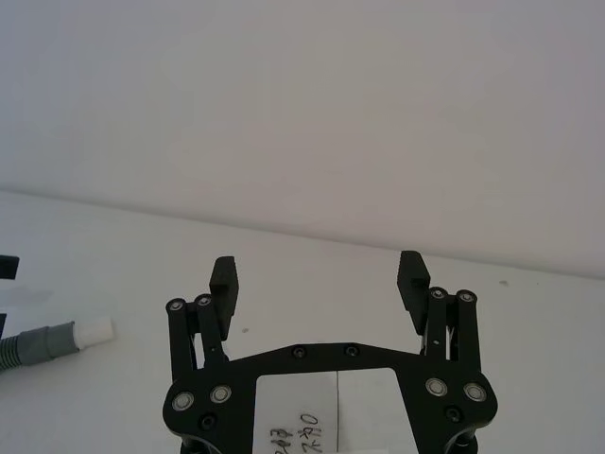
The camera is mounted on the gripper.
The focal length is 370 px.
From the camera's point of view, is the surface at (440,18) more than 200 millimeters away?
yes
From this vantage point, how far off is the surface at (573,333)? [mm]
approximately 402 millimeters
Looking at this photo, what's the depth of the surface at (316,46)? [mm]
approximately 419 millimeters
Depth estimate for the surface at (553,108), please. [mm]
approximately 412 millimeters
